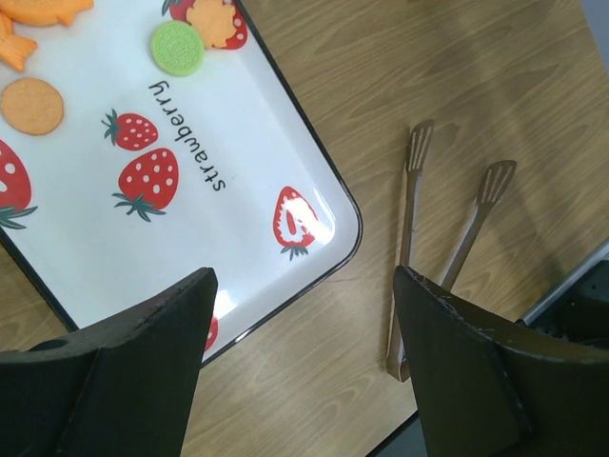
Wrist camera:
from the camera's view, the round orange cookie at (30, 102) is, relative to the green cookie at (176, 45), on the left.
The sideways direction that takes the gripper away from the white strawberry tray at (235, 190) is right.
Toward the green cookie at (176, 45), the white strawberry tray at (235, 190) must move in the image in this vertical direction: up.
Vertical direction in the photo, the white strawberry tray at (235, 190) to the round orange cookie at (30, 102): up.
